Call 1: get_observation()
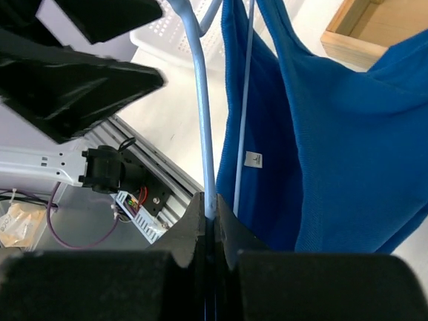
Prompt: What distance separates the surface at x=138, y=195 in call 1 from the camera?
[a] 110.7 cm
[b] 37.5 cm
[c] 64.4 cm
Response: c

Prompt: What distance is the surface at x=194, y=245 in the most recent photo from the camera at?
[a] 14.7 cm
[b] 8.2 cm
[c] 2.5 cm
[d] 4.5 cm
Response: b

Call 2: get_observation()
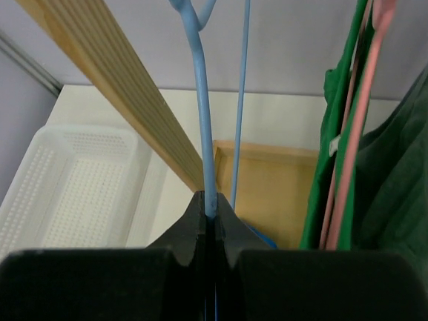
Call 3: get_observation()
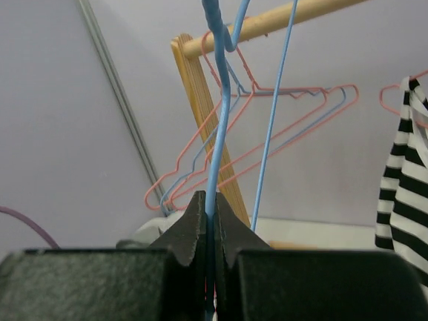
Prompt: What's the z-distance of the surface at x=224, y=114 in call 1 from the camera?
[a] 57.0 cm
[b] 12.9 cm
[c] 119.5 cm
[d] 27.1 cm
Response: a

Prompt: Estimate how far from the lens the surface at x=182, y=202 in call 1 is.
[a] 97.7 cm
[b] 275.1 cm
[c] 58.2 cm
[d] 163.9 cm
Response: c

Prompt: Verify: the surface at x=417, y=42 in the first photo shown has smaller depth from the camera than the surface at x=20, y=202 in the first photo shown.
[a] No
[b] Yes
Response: b

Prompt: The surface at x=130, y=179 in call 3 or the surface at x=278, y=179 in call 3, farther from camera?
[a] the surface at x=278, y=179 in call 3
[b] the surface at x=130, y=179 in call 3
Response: b

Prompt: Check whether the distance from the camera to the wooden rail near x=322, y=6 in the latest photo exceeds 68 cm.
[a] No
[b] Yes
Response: a

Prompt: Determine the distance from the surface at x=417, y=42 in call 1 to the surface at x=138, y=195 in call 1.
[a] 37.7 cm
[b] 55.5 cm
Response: b

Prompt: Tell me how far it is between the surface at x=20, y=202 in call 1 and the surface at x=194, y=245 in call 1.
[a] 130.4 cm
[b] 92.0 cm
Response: b

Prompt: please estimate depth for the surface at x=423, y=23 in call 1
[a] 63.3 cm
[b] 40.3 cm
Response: b

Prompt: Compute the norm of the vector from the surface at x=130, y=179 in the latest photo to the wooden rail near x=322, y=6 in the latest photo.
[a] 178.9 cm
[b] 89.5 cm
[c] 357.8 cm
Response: b

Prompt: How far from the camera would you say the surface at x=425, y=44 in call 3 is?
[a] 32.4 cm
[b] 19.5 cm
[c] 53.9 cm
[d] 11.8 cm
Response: c

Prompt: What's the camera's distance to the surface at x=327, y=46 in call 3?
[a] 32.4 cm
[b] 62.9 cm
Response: b

